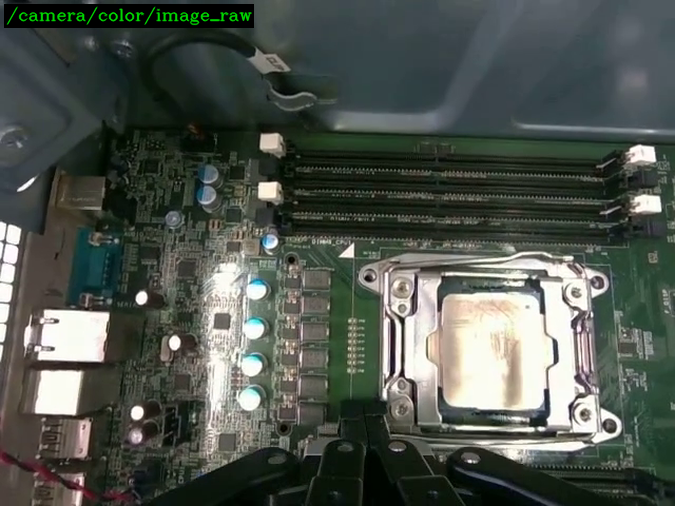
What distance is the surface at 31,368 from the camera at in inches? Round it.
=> 5
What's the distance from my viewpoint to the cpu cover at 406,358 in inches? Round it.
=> 6
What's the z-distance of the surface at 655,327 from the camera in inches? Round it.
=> 7
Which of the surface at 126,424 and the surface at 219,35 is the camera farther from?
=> surface at 126,424
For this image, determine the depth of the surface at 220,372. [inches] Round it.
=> 6
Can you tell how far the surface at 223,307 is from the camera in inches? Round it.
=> 7
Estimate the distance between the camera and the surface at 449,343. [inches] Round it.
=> 6
